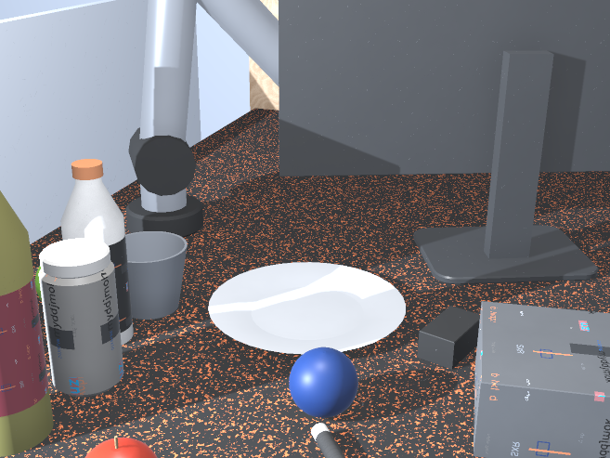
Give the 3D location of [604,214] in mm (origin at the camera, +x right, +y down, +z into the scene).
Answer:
(471, -23, 1244)

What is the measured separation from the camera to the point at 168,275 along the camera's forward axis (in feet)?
2.96

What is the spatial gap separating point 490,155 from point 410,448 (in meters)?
0.46

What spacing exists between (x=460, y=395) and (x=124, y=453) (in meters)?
0.34

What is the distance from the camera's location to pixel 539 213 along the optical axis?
4.086ft

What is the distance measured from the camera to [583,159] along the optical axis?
3.427 feet

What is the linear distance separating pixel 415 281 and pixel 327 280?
0.11m

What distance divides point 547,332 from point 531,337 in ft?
0.07

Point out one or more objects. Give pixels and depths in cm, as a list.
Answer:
- cup (157, 276): 89.5 cm
- jar (81, 316): 74.1 cm
- ball (323, 382): 71.3 cm

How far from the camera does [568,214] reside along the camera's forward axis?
1242mm

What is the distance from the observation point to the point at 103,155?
154.8cm

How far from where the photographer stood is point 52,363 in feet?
2.54

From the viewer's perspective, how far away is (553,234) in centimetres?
113.9

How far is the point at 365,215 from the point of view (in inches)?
48.37

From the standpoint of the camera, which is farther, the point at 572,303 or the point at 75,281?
the point at 572,303

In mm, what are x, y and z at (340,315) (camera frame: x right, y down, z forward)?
(41, 99, 924)

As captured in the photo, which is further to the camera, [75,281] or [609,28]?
[609,28]
